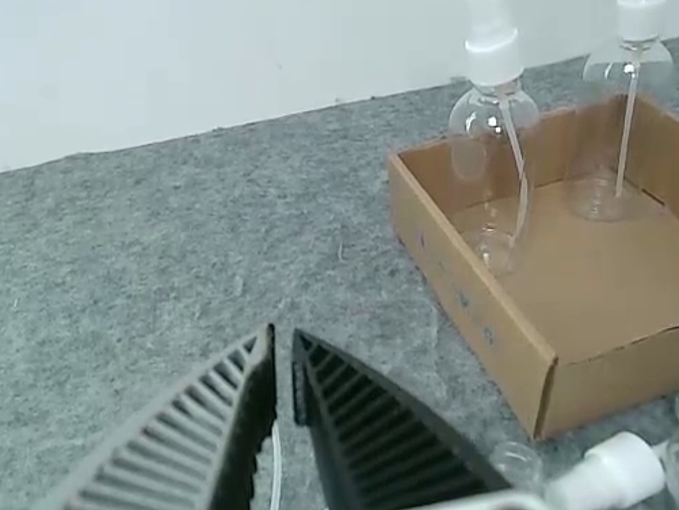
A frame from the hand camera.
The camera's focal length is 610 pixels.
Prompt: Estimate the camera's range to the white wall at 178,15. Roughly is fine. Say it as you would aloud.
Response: Forty-two centimetres

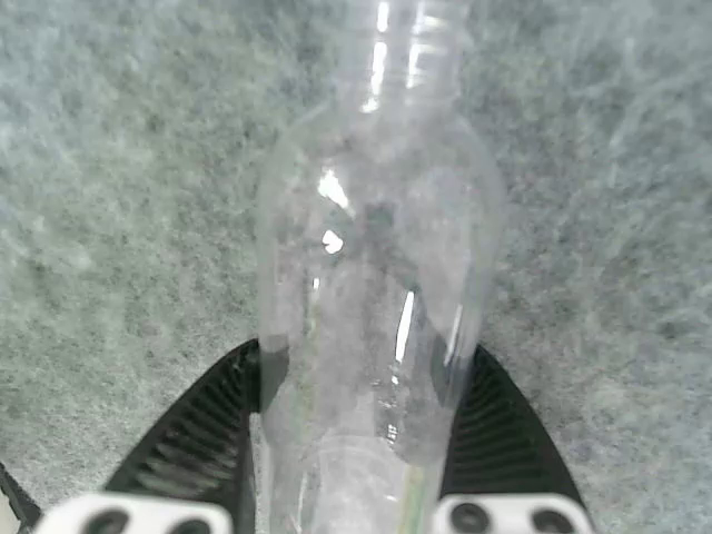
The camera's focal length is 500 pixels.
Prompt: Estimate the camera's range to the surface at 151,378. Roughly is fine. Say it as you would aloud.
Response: Fifteen centimetres

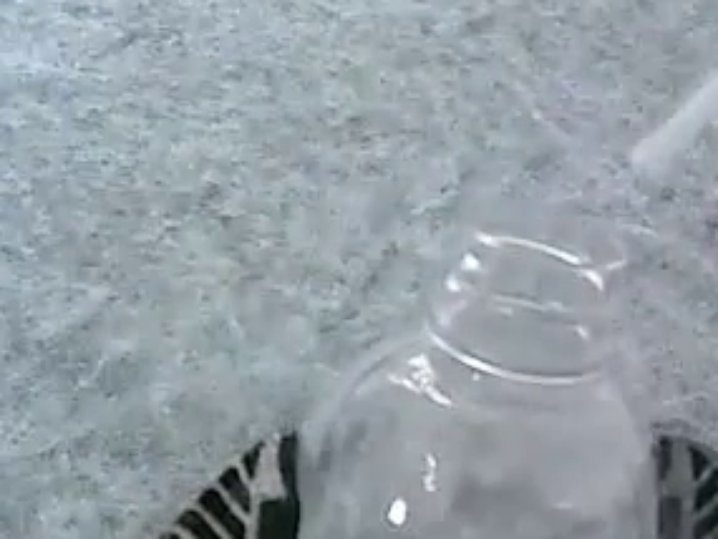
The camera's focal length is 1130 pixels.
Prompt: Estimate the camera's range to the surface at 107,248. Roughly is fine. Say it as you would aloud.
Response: Thirty-one centimetres

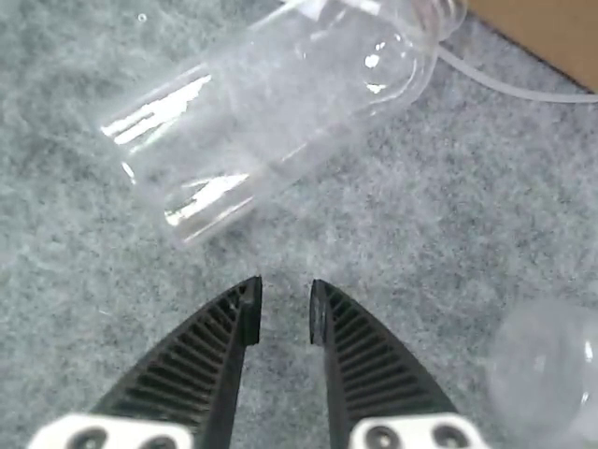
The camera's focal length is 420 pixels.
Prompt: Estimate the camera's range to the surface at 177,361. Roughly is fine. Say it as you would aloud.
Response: Nine centimetres

